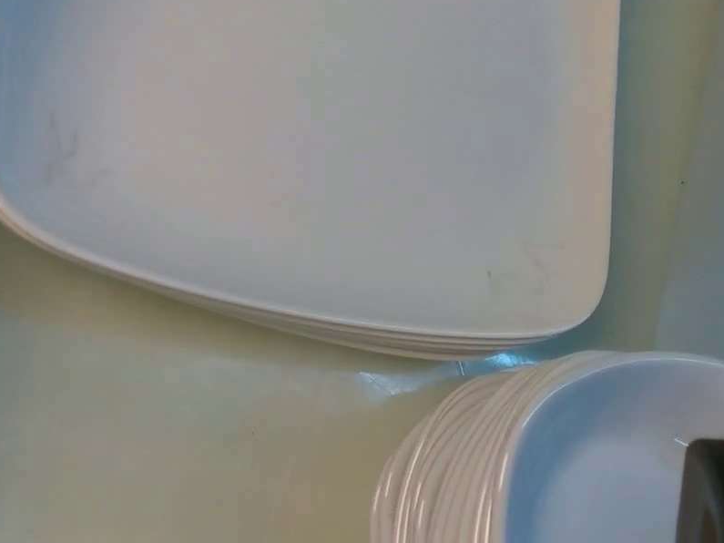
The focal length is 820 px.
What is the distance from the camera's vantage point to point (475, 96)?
1.113ft

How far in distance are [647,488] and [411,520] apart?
0.283 ft

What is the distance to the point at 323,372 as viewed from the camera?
0.328 metres

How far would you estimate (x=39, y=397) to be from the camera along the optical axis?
295 mm

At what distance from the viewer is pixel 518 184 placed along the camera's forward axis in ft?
1.104

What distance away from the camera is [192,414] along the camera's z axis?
0.310 m

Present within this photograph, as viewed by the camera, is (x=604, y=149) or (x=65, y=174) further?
(x=604, y=149)

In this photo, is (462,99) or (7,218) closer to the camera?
(7,218)

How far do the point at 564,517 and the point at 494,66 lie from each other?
18.6 cm

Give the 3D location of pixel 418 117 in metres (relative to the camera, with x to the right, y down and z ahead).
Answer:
(0.023, -0.061, 0.329)

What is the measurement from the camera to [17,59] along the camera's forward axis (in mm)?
275

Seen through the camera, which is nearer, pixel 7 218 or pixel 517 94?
pixel 7 218

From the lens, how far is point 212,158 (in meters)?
0.297

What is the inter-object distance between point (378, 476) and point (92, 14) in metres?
0.198

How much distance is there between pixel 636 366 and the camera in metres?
0.274

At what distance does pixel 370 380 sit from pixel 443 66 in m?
0.132

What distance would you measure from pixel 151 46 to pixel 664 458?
23.2 cm

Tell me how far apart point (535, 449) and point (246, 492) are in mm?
114

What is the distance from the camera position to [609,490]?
277 mm

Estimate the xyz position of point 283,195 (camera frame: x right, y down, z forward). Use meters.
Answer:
(-0.028, -0.028, 0.303)

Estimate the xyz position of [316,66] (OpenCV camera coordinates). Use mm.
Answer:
(-17, -79, 319)
